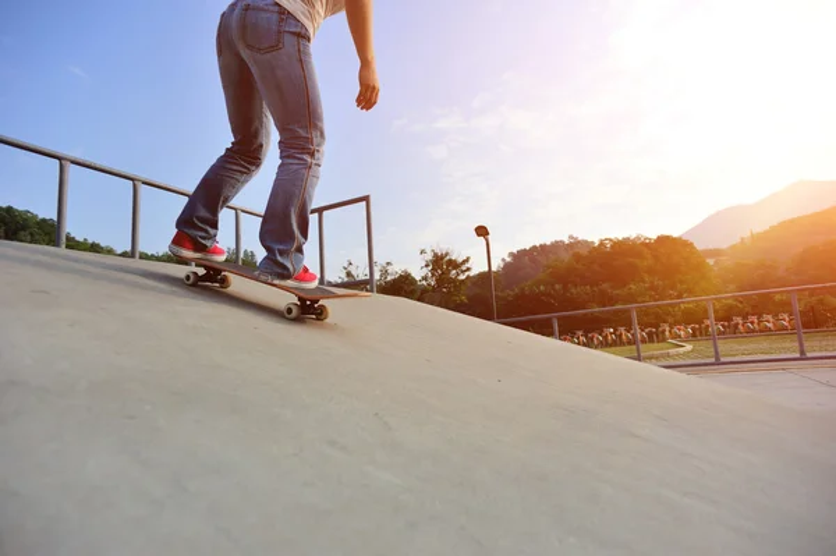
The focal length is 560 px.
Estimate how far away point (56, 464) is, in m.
1.154
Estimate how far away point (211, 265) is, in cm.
229.7
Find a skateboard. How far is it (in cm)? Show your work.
Position in the image: (290, 308)
Edge pixels: (184, 259), (369, 296)
Size in the image = √((369 − 184)² + (296 − 259)²) = 189 px
True size ≈ 75.1 cm
Depth = focal length × true size ÷ size in the image = 560 × 75.1 ÷ 189 = 222.5 cm
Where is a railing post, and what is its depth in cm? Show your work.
Position in the image: (371, 245)
Edge pixels: (368, 197), (374, 291)
Size in the image = √((374 − 368)² + (291 − 197)²) = 94 px
True size ≈ 74.3 cm
Depth = focal length × true size ÷ size in the image = 560 × 74.3 ÷ 94 = 442.6 cm
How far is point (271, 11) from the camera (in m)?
2.131
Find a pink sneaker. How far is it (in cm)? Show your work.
Position in the image: (293, 282)
Edge pixels: (255, 273), (318, 280)
Size in the image = √((318 − 255)² + (280 − 273)²) = 63 px
True size ≈ 26.0 cm
Depth = focal length × true size ÷ size in the image = 560 × 26.0 ÷ 63 = 231.1 cm
